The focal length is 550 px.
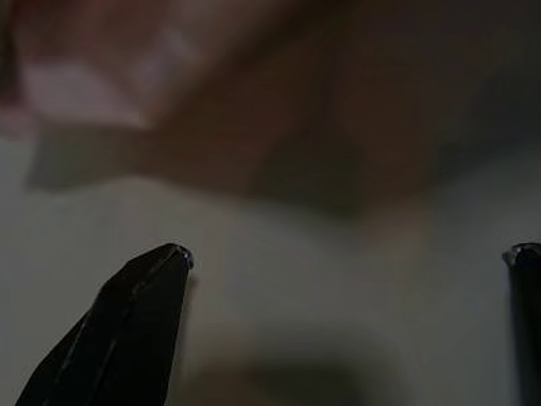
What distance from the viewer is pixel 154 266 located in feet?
0.328

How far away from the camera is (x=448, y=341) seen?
102 mm

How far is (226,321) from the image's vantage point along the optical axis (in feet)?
0.380

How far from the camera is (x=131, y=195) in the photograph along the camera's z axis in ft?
0.468

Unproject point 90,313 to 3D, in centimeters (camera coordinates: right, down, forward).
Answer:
(-2.7, 1.6, 8.3)

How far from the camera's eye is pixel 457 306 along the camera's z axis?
0.343ft

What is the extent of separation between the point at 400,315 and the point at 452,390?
17 millimetres

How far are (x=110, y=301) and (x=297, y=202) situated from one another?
0.053 meters

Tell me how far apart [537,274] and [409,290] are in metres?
0.026

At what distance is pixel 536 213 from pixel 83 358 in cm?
8.8

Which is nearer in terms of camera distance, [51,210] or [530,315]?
[530,315]

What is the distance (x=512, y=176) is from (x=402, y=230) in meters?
0.026

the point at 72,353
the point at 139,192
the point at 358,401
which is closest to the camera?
the point at 72,353

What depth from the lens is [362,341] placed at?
0.349ft

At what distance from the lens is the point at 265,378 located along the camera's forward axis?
107 mm

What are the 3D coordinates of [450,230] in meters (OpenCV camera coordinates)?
(0.038, 0.006, 0.112)

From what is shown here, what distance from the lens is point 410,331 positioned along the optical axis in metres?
0.105

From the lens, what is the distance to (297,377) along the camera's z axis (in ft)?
0.348

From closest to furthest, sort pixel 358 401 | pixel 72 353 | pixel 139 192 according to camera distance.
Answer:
pixel 72 353, pixel 358 401, pixel 139 192

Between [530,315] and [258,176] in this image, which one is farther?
[258,176]

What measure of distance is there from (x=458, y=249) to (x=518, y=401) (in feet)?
0.102

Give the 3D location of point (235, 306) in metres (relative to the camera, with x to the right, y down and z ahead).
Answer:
(-0.007, 0.022, 0.117)
